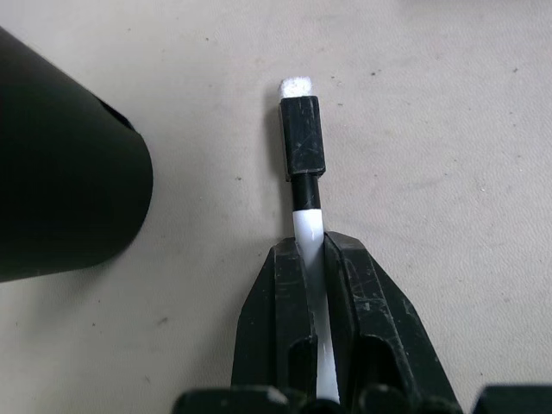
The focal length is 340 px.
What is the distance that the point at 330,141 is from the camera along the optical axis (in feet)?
0.382

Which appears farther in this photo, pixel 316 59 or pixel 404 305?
pixel 316 59

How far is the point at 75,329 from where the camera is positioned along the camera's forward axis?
11.8 centimetres

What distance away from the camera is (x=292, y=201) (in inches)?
3.89

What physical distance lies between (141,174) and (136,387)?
0.072 metres

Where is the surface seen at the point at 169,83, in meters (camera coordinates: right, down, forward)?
(-0.040, -0.048, 0.128)

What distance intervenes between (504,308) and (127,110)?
147 mm

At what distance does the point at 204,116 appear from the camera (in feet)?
0.407

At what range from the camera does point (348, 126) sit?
0.117 metres

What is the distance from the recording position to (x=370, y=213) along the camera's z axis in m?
0.112

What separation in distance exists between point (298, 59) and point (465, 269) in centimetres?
9.1

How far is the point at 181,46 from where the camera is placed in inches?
5.10

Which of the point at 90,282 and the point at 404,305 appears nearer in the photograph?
the point at 404,305

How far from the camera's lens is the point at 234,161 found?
12.0 cm

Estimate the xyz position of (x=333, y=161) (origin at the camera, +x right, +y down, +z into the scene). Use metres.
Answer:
(0.019, -0.016, 0.115)

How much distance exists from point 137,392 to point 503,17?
6.94 inches

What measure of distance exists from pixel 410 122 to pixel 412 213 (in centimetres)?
3.1

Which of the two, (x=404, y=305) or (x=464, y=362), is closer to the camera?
(x=404, y=305)

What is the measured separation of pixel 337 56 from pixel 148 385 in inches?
5.12

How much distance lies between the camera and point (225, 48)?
0.127 metres

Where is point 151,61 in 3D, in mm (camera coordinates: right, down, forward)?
(-48, -57, 131)
